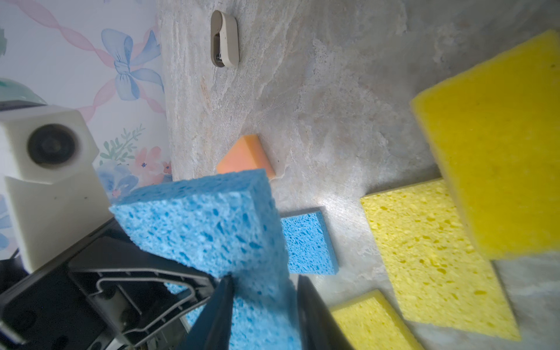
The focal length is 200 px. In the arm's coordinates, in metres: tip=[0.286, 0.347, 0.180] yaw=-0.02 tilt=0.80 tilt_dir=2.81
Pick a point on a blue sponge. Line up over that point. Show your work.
Blue sponge: pixel (308, 239)
Spot straight below the gripper: (263, 287)
Error right in the image ≈ -0.064 m (measured parallel to the ground, though from here the point appears right of the landing spot)
Error up in the image ≈ -0.069 m (measured parallel to the ground, though from here the point appears above the landing spot)
Image right, in the arm's axes = (cos(yaw), sin(yaw)) = (cos(-0.02), sin(-0.02)) = (1.000, -0.020)
Image up, in the arm's axes = (-sin(yaw), cos(yaw)) = (0.020, 1.000)
Move = error right × image right + error up × image up = -0.064 × (1.000, -0.020) + (-0.069) × (0.020, 1.000) = (-0.065, -0.068) m
Goal = tip + move = (0.286, 0.347) + (-0.065, -0.068) = (0.221, 0.279) m
Length of the move = √((-0.065)² + (-0.068)²) = 0.094 m
Lined up already (within 0.02 m)? 0.094 ≥ 0.02, so no
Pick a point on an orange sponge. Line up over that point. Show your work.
Orange sponge: pixel (246, 157)
Spot straight below the gripper: (263, 287)
Error right in the image ≈ -0.166 m
Error up in the image ≈ 0.026 m
Image right, in the arm's axes = (cos(yaw), sin(yaw)) = (cos(-0.02), sin(-0.02)) = (1.000, -0.020)
Image up, in the arm's axes = (-sin(yaw), cos(yaw)) = (0.020, 1.000)
Move = error right × image right + error up × image up = -0.166 × (1.000, -0.020) + 0.026 × (0.020, 1.000) = (-0.165, 0.029) m
Goal = tip + move = (0.286, 0.347) + (-0.165, 0.029) = (0.121, 0.376) m
Length of the move = √((-0.165)² + 0.029²) = 0.168 m
Lined up already (within 0.02 m)? 0.168 ≥ 0.02, so no
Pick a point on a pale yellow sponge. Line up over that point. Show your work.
Pale yellow sponge: pixel (444, 280)
Spot straight below the gripper: (263, 287)
Error right in the image ≈ 0.069 m
Error up in the image ≈ -0.049 m (measured parallel to the ground, though from here the point appears above the landing spot)
Image right, in the arm's axes = (cos(yaw), sin(yaw)) = (cos(-0.02), sin(-0.02)) = (1.000, -0.020)
Image up, in the arm's axes = (-sin(yaw), cos(yaw)) = (0.020, 1.000)
Move = error right × image right + error up × image up = 0.069 × (1.000, -0.020) + (-0.049) × (0.020, 1.000) = (0.068, -0.050) m
Goal = tip + move = (0.286, 0.347) + (0.068, -0.050) = (0.354, 0.297) m
Length of the move = √(0.068² + (-0.050)²) = 0.084 m
Lined up already (within 0.02 m)? 0.084 ≥ 0.02, so no
